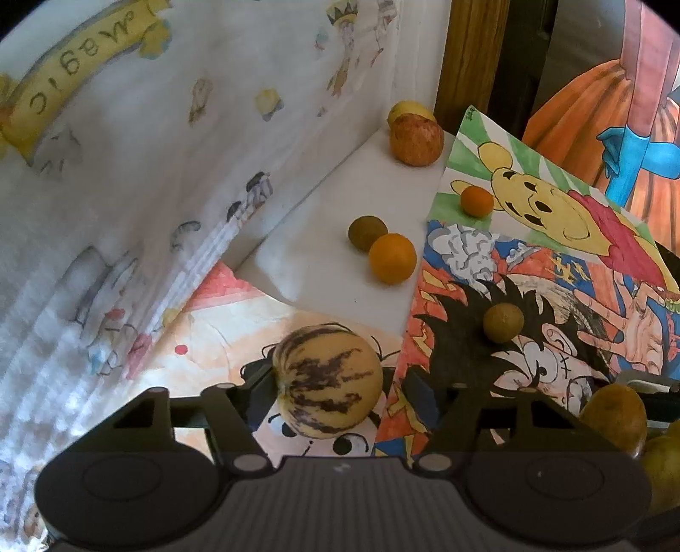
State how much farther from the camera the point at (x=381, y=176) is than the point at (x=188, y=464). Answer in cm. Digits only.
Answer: 26.1
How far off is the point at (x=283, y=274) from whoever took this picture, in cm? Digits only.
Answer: 21.6
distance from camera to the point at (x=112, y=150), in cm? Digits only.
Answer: 6.5
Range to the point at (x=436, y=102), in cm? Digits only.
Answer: 37.7
